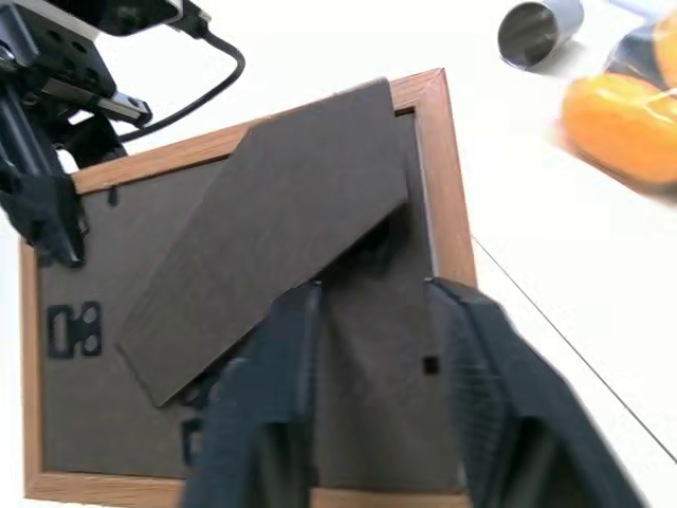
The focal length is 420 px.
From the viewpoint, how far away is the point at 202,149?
5.43 inches

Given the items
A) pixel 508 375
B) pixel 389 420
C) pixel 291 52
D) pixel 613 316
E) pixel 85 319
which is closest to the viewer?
pixel 508 375

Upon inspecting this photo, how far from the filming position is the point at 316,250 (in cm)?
11.2

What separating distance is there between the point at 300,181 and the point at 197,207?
35 mm

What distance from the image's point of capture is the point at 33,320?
148 mm

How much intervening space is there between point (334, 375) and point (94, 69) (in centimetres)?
17.3

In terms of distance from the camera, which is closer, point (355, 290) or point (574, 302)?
point (355, 290)

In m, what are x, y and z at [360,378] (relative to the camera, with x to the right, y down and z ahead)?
(0.007, 0.033, 0.110)

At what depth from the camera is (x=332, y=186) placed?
0.112 meters

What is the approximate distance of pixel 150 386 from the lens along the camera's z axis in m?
0.129

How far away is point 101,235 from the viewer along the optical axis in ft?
0.478

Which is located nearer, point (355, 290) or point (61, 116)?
point (355, 290)

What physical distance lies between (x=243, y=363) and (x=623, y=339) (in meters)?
0.248

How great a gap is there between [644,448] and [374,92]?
0.219 metres

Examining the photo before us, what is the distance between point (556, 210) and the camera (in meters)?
0.293

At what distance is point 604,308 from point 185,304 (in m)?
0.241

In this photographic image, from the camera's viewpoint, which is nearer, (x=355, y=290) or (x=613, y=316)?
(x=355, y=290)

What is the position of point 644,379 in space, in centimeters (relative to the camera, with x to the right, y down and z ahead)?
(16.7, 6.8, 22.2)

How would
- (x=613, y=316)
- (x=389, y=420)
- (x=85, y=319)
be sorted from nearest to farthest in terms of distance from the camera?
(x=389, y=420)
(x=85, y=319)
(x=613, y=316)

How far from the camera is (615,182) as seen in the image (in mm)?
306

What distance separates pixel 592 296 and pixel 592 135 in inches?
4.95

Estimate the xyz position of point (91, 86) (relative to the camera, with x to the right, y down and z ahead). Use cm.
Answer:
(-10.5, -7.3, 17.9)

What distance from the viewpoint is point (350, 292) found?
0.109m
